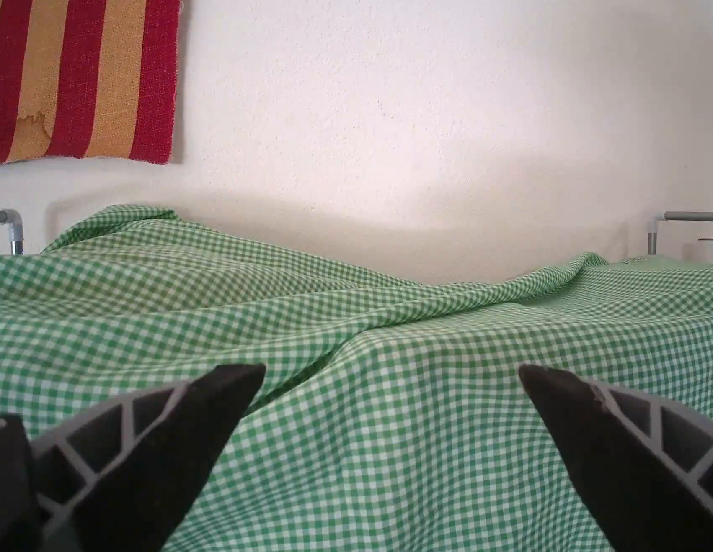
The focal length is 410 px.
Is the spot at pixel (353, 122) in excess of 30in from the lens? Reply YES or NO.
NO
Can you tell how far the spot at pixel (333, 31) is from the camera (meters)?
0.489m
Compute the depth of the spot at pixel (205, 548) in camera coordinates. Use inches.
7.4in
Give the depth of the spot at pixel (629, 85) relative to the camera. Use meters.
0.581m
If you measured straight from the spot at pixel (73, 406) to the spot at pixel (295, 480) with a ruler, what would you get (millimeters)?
99mm
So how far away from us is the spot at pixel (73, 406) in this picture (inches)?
6.2in
